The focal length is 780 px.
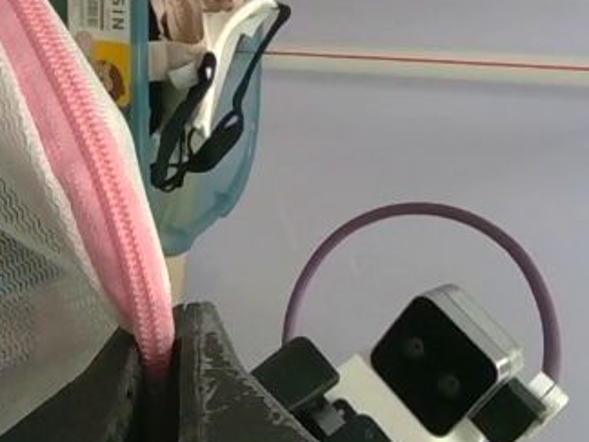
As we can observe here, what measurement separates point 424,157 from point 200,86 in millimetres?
347

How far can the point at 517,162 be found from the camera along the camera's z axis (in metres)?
0.79

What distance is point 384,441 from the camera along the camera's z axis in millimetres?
287

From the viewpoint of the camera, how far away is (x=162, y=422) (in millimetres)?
111

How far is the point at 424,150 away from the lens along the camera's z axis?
0.81 meters

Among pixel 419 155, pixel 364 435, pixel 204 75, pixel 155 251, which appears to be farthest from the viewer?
pixel 419 155

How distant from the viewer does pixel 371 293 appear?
813 mm

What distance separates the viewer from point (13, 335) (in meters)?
0.15

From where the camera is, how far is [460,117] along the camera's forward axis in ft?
2.62

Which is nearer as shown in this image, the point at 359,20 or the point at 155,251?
the point at 155,251

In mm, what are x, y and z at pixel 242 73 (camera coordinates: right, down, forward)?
(-41, -112, 588)

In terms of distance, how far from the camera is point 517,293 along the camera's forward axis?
783mm

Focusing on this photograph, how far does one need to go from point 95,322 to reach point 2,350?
2.1 centimetres

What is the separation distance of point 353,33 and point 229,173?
9.60 inches

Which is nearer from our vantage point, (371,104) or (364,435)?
(364,435)

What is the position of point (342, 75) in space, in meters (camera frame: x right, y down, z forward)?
(0.048, -0.154, 0.827)

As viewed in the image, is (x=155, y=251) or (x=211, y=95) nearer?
(x=155, y=251)

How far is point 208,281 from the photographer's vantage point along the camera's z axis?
0.85 meters

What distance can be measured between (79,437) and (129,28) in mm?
411

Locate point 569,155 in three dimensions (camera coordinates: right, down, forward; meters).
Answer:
(0.262, -0.064, 0.776)

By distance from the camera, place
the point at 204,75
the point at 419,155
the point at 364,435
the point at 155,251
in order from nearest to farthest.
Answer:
the point at 155,251 → the point at 364,435 → the point at 204,75 → the point at 419,155

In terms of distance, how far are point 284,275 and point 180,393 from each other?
73.1cm

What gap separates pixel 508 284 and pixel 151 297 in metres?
0.70
